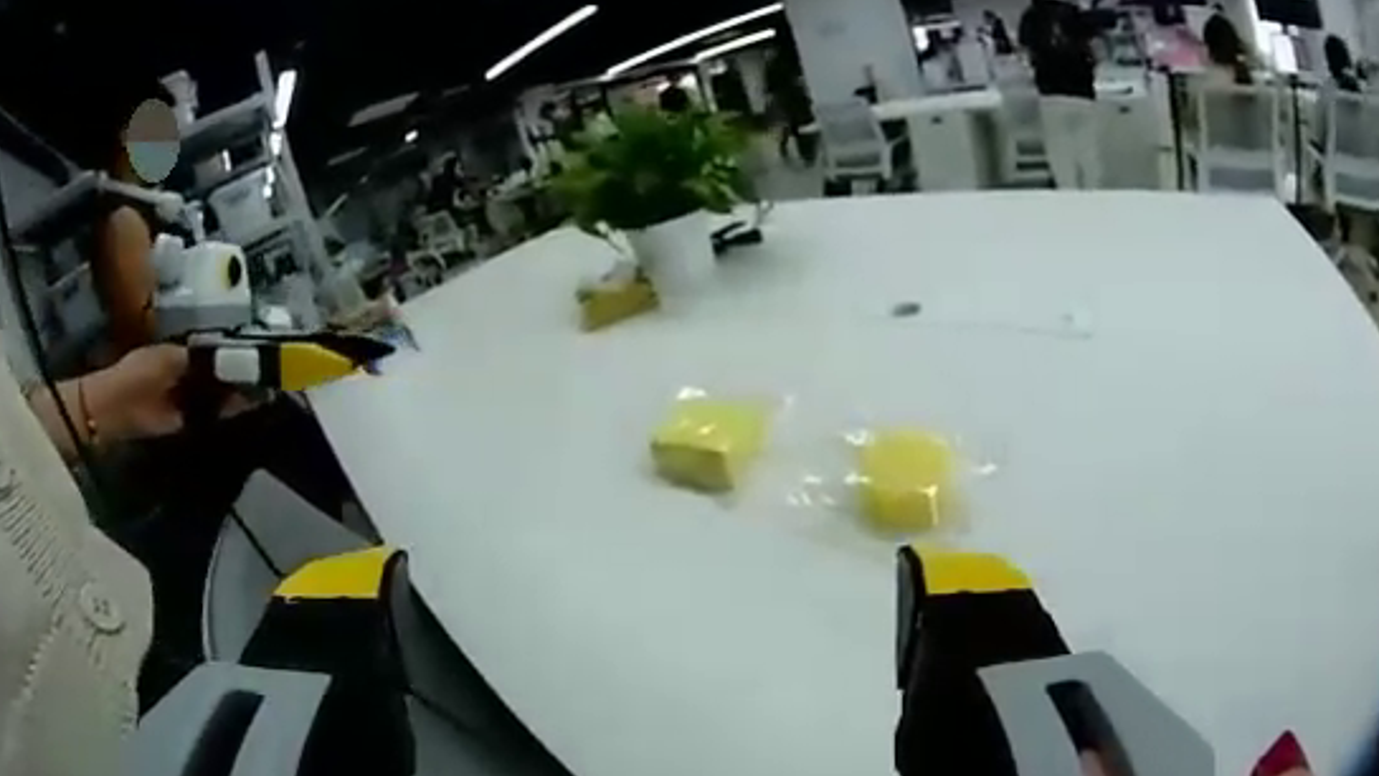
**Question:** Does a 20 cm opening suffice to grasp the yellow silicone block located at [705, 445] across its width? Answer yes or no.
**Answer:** yes

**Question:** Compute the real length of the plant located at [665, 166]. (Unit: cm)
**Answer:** 35.2 cm

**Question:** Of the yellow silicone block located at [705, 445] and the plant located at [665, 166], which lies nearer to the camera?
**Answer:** the yellow silicone block

